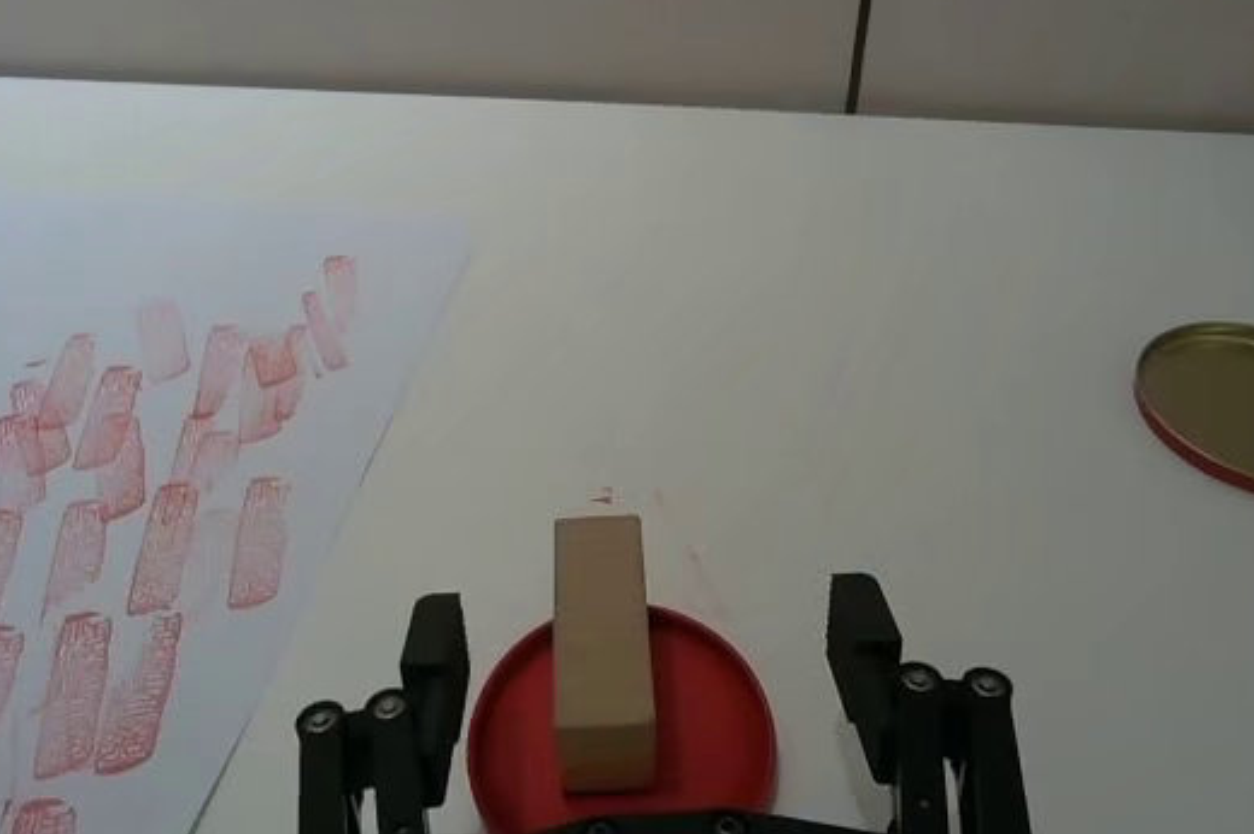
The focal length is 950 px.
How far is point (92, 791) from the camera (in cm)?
20.4
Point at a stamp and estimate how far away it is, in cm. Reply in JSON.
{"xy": [604, 652], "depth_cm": 17.6}
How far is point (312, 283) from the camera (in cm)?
32.0
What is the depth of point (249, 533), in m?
0.25
